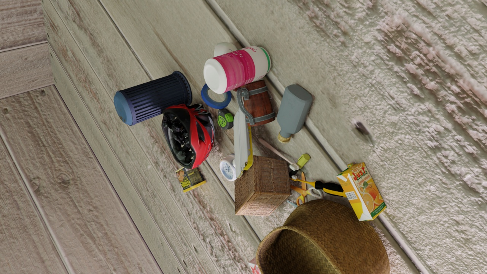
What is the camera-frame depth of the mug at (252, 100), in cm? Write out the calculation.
Edges: (248, 83), (262, 125)
Actual span across the view ≈ 11.7 cm
Span in the image = √((262 − 248)² + (125 − 83)²) = 44 px
Focal length ≈ 350 px
Distance = focal length × actual span / span in the image = 350 × 11.7 / 44 = 93.1 cm
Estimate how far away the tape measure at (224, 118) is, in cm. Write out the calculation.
Edges: (225, 108), (225, 129)
Actual span across the view ≈ 7.0 cm
Span in the image = 129 − 108 = 21 px
Distance = focal length × actual span / span in the image = 350 × 7.0 / 21 = 116.7 cm
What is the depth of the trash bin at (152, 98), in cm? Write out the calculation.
Edges: (116, 111), (190, 86)
Actual span across the view ≈ 28.3 cm
Span in the image = √((190 − 116)² + (111 − 86)²) = 78 px
Distance = focal length × actual span / span in the image = 350 × 28.3 / 78 = 127.0 cm
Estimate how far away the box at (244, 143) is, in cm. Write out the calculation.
Edges: (239, 109), (238, 177)
Actual span across the view ≈ 20.3 cm
Span in the image = √((239 − 238)² + (177 − 109)²) = 68 px
Distance = focal length × actual span / span in the image = 350 × 20.3 / 68 = 104.5 cm
